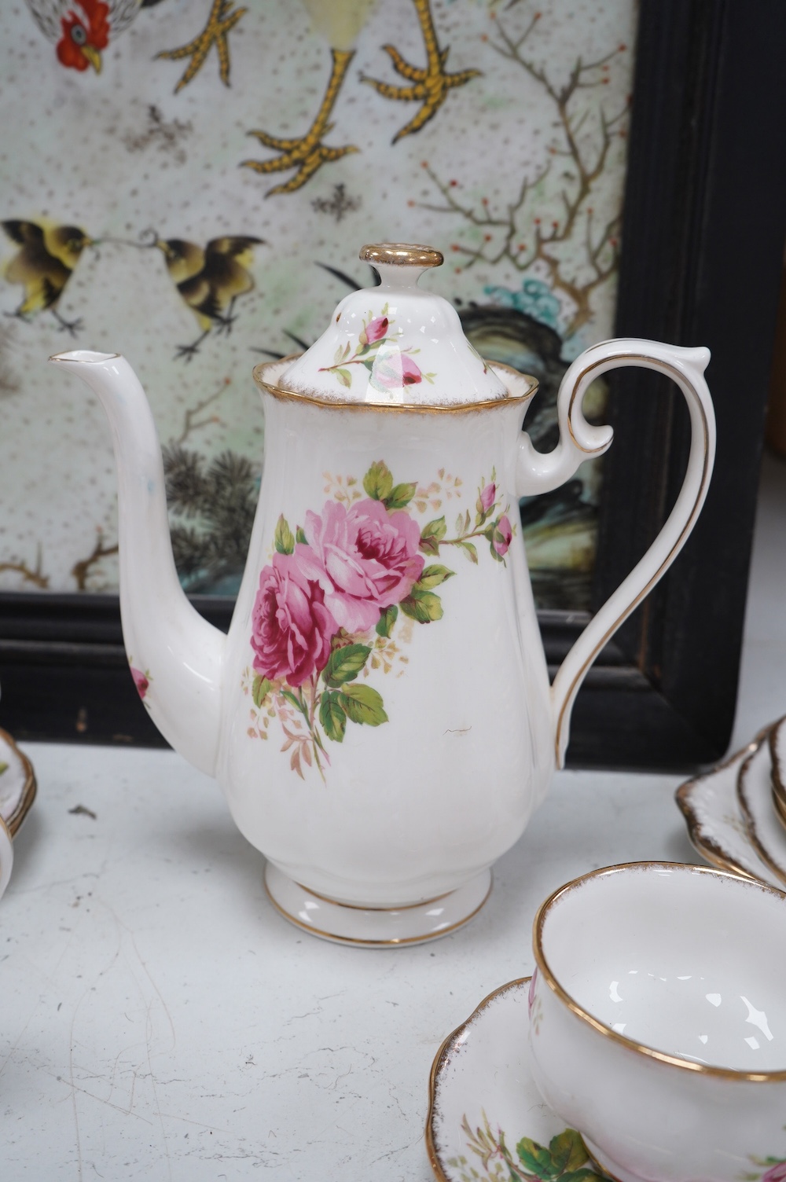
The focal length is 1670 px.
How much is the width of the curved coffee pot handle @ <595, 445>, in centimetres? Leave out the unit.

6.3

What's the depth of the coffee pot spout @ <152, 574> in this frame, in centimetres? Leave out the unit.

57.8

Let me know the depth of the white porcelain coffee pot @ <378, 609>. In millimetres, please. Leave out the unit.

540

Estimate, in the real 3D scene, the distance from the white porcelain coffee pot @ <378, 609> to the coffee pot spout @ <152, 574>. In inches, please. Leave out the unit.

3.5

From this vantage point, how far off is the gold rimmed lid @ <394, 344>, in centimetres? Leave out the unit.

53.9

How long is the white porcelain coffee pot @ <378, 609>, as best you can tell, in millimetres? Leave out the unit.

229

